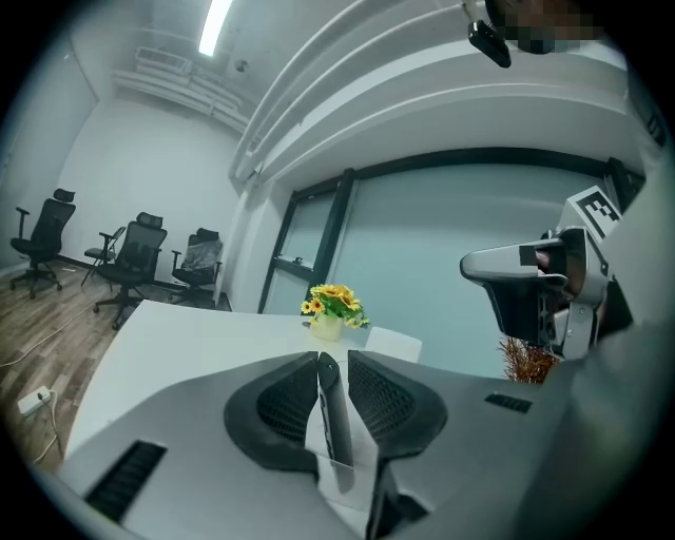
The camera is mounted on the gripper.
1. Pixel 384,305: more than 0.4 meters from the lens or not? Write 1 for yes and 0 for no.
1
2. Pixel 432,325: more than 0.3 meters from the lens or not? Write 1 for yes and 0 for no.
1
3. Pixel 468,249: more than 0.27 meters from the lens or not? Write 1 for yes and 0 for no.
1
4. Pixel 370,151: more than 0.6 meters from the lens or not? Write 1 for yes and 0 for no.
1
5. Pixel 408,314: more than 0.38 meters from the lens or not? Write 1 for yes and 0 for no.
1
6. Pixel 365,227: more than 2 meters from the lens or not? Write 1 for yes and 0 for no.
0
